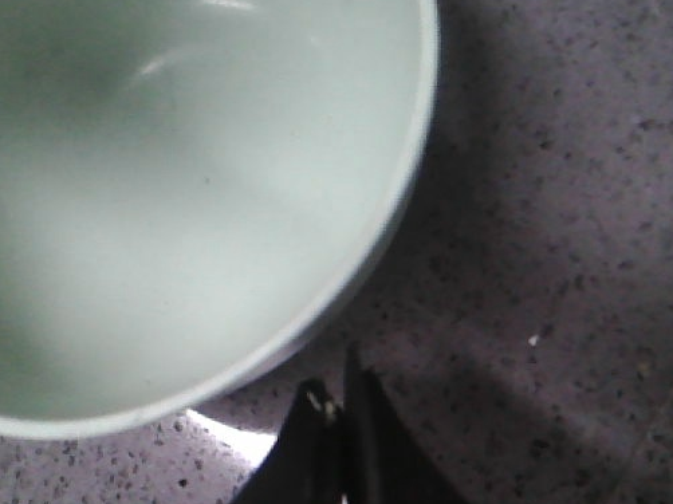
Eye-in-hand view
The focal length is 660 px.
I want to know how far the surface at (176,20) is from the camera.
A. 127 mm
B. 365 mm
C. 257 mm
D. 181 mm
D

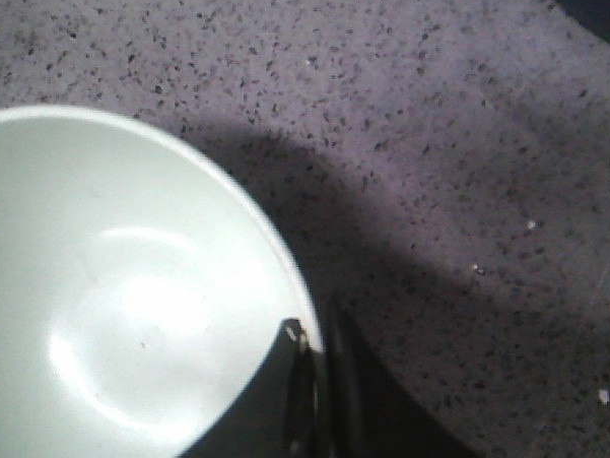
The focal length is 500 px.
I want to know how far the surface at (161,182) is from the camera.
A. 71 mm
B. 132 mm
B

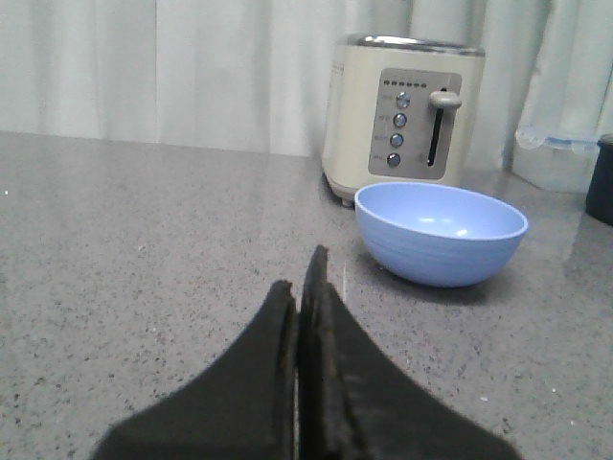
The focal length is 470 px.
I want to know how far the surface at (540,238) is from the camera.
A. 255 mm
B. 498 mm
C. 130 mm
B

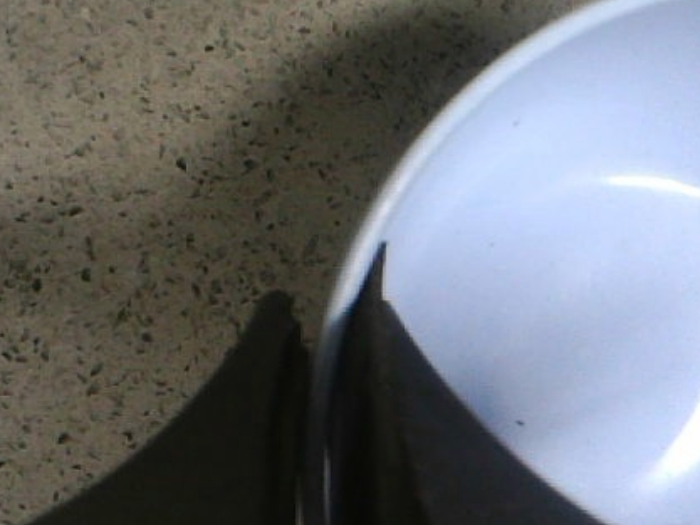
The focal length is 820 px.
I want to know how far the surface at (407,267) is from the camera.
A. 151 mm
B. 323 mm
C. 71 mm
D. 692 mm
A

